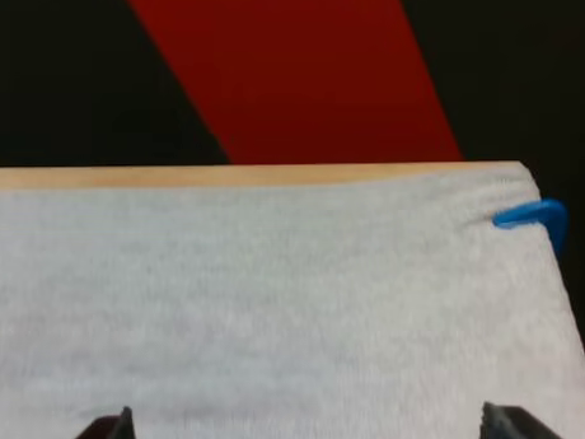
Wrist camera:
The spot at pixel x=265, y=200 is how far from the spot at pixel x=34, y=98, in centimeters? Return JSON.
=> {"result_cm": 48.9}
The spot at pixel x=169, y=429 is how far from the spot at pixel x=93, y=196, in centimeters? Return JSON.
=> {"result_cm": 25.8}
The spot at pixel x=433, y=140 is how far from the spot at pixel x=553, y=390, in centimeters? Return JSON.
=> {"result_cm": 58.4}
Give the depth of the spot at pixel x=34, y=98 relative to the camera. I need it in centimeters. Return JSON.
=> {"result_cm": 100.2}
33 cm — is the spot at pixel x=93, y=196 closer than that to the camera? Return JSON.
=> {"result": false}
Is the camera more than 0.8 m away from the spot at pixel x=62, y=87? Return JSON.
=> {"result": true}
